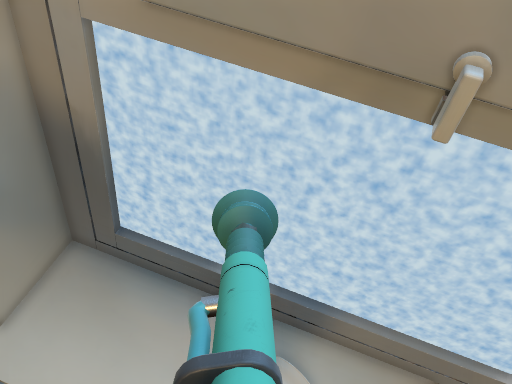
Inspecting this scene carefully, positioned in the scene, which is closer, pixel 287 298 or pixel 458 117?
pixel 458 117

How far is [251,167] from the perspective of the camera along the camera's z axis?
52.1 cm

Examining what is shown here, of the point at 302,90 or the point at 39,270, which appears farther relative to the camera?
the point at 39,270

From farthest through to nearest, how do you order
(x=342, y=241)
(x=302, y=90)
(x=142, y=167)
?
1. (x=142, y=167)
2. (x=342, y=241)
3. (x=302, y=90)

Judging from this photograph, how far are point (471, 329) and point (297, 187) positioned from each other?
0.288 meters

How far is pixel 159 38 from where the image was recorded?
0.429m

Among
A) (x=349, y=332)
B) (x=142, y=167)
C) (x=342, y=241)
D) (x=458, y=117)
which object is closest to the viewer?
(x=458, y=117)

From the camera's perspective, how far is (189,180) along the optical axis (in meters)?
0.572

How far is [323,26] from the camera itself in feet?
1.180

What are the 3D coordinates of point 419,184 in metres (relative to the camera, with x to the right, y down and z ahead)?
(0.160, -0.007, 0.458)

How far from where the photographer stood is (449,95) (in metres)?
0.352

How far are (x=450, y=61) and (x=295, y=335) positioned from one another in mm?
459

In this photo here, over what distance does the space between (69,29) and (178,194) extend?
9.06 inches

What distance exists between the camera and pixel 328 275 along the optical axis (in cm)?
60.4

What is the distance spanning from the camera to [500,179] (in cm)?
42.3

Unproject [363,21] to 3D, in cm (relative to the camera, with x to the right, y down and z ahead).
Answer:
(8.0, -12.6, 34.7)

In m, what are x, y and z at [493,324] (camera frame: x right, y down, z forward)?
(0.283, 0.158, 0.558)

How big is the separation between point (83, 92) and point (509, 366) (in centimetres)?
61.9

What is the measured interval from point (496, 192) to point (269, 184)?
0.751 ft

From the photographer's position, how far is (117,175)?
0.616 meters

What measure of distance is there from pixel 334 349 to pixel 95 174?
410mm

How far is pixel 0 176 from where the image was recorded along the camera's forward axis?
1.755 feet

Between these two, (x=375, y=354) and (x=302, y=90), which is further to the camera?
(x=375, y=354)
